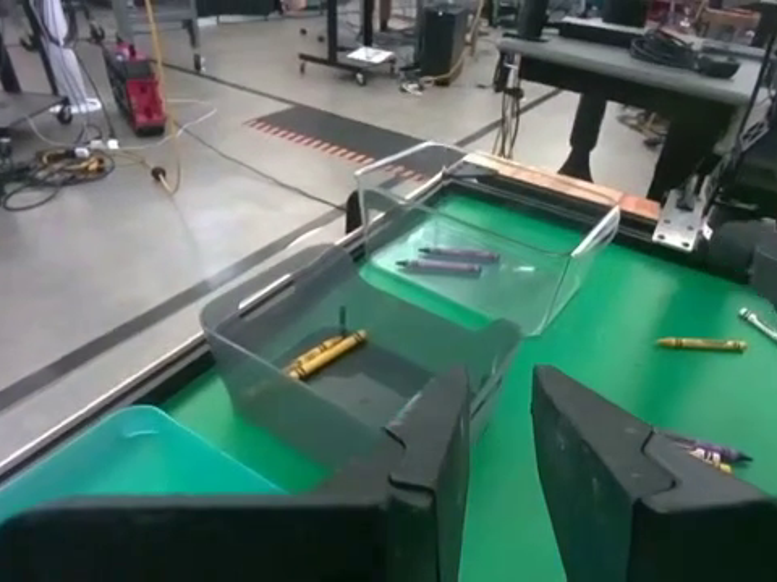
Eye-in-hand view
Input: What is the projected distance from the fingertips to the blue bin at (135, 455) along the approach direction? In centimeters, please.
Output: ~16.0 cm
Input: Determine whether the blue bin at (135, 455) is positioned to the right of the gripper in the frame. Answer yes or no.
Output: no
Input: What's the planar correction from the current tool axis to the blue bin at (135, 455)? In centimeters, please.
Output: left: 20.0 cm and down: 13.9 cm
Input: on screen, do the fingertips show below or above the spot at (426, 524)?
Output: above
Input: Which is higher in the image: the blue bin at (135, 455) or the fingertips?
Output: the fingertips
